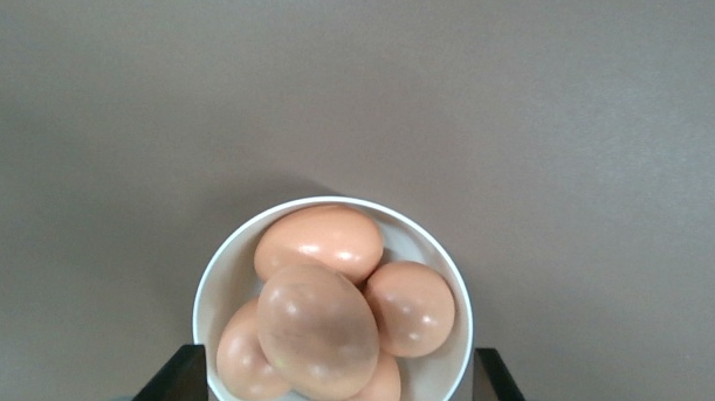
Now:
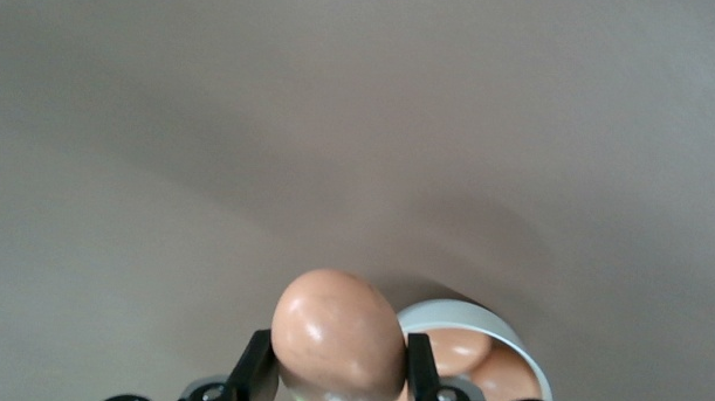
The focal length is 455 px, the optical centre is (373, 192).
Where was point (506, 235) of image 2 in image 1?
[399, 106]
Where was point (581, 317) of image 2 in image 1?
[504, 219]
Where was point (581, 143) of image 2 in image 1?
out of view
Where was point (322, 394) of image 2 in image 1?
moved
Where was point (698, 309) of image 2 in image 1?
[641, 194]
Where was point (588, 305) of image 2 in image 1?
[511, 201]
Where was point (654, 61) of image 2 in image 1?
out of view
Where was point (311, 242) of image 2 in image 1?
[138, 135]
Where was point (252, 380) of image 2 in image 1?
on the gripper
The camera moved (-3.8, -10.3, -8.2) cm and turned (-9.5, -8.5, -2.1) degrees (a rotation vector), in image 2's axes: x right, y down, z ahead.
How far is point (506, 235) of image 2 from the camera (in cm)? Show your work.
Match in image 1: (399, 106)
Lens distortion: small
Without the rotation = (399, 106) rotated by (9.5, 8.5, 2.1) degrees = (476, 24)
Disparity in y = 24 - 235 = -211 px
Pixels from centre = 24 - 192 = -168 px
Depth = (focal length * move down - pixels from centre * move ahead) / disparity = (455 * (-10.3) - (-168) * (-8.2)) / (-211) = (-4686.5 - 1377.6) / (-211) = -6064.1 / (-211) = 28.7 cm
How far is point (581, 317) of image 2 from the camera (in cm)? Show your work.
Match in image 1: (504, 219)
Lens distortion: small
Without the rotation = (504, 219) rotated by (9.5, 8.5, 2.1) degrees = (582, 149)
Disparity in y = 149 - 317 = -168 px
Pixels from centre = 149 - 192 = -43 px
Depth = (focal length * move down - pixels from centre * move ahead) / disparity = (455 * (-10.3) - (-43) * (-8.2)) / (-168) = (-4686.5 - 352.6) / (-168) = -5039.1 / (-168) = 30.0 cm
